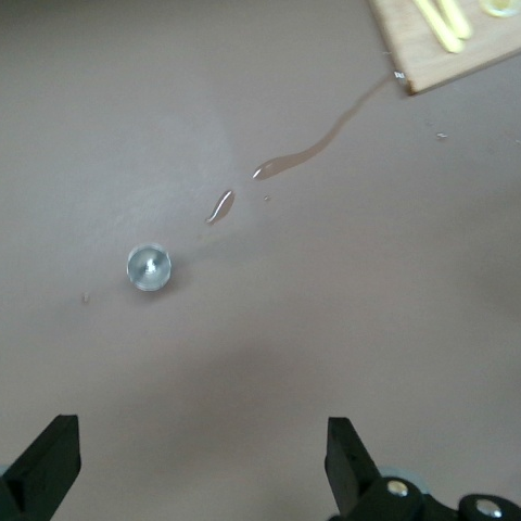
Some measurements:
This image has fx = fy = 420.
The depth of the metal cup at pixel (154, 266) is five hundred twelve millimetres.
The horizontal offset in the image from the tool tip to the metal cup at pixel (154, 266) is eighty-four millimetres to the left.
